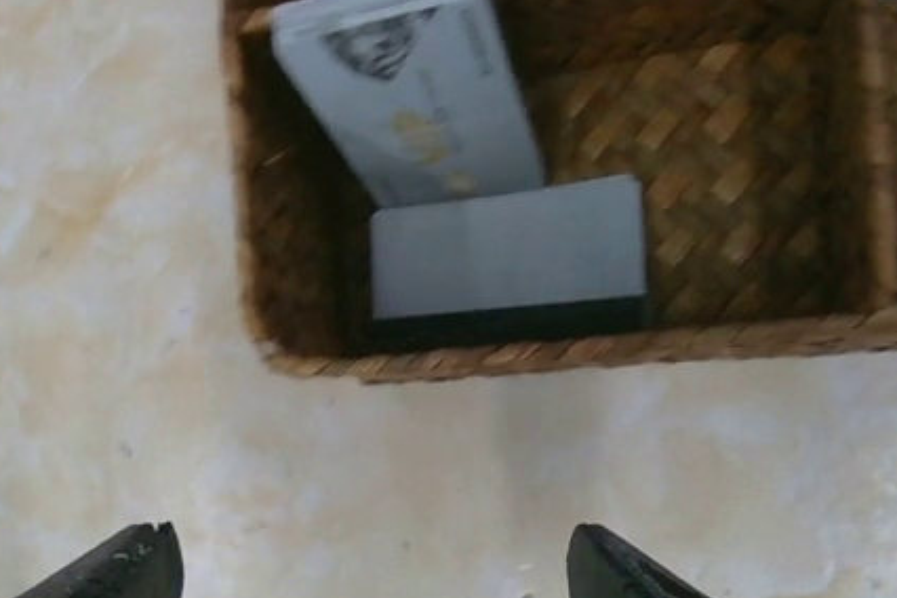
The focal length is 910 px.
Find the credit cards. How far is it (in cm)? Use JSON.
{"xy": [508, 253], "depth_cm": 28.6}
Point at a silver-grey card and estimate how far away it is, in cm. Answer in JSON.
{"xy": [413, 85], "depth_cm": 24.0}
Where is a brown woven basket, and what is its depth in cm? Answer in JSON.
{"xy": [761, 337], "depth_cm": 20.2}
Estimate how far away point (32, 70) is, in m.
0.35
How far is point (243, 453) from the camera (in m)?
0.32
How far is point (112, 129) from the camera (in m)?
0.34
